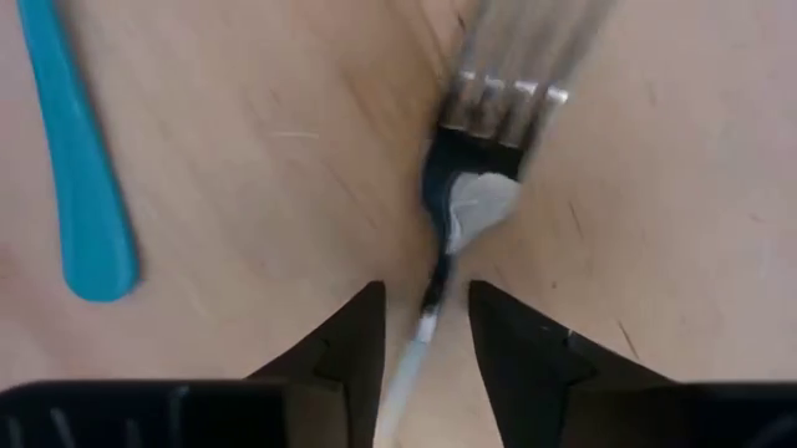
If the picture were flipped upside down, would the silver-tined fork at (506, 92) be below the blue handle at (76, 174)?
yes
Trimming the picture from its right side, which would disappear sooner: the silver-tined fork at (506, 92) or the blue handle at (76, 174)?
the silver-tined fork
